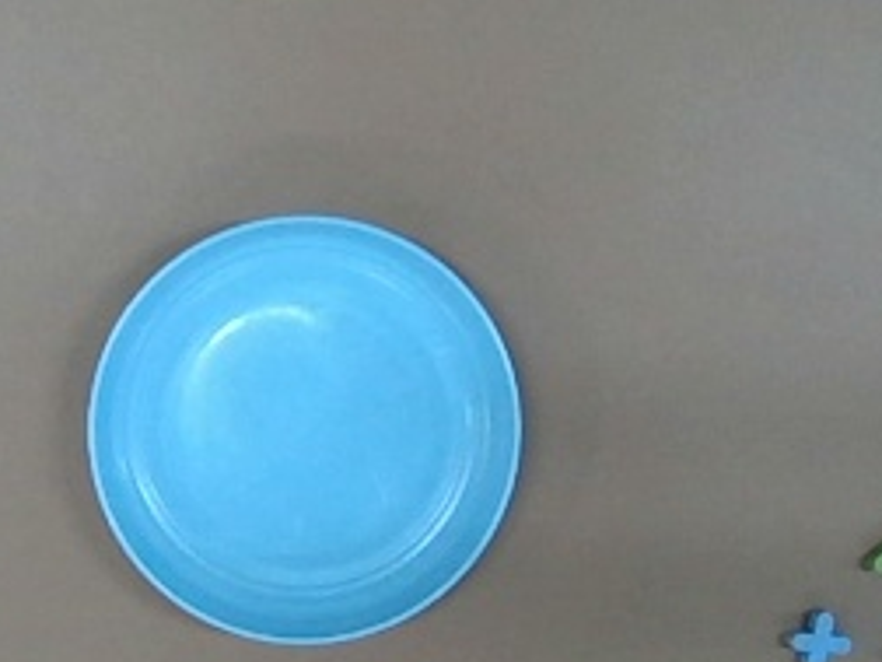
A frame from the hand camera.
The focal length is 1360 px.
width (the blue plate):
7.9 inches
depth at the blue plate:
25.5 inches
